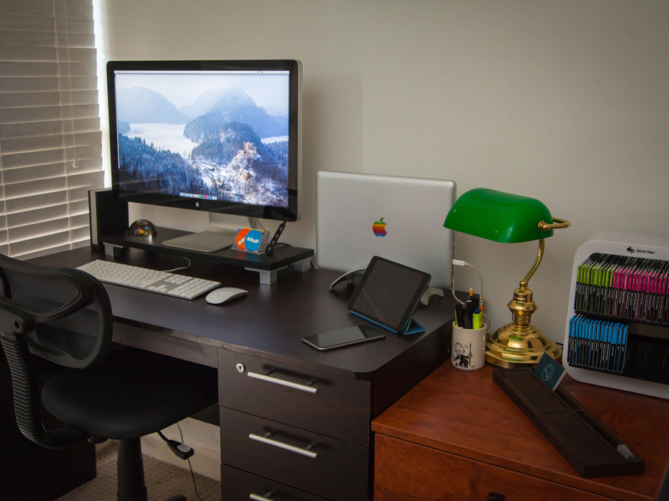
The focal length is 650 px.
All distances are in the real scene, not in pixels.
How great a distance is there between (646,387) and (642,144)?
564 mm

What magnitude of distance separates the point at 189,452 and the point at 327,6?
129cm

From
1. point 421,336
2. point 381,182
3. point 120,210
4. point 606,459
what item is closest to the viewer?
point 606,459

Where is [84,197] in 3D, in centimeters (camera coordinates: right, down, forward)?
(-91, -19, 235)

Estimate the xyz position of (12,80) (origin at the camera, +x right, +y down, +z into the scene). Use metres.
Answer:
(-1.02, -0.54, 2.07)

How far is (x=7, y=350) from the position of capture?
147 cm

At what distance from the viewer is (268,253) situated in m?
1.87

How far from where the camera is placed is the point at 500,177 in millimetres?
1720

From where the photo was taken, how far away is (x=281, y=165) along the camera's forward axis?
1.81m

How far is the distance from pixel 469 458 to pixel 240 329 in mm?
565

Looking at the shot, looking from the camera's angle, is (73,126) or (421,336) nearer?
(421,336)

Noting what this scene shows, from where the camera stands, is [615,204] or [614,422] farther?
[615,204]

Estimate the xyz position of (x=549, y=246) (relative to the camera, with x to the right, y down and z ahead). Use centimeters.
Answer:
(55, -1, 167)

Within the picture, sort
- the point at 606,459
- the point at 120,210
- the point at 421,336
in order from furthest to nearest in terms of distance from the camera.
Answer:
the point at 120,210
the point at 421,336
the point at 606,459

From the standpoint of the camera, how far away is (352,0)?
1.86 meters

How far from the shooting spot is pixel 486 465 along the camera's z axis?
1.16m

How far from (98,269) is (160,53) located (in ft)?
2.75

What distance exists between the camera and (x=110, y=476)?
2367mm

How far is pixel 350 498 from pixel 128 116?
1.36 m

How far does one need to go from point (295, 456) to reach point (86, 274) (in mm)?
579

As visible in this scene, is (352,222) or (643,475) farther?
(352,222)

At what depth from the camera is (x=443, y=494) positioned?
123 cm

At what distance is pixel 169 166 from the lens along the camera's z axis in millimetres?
2001
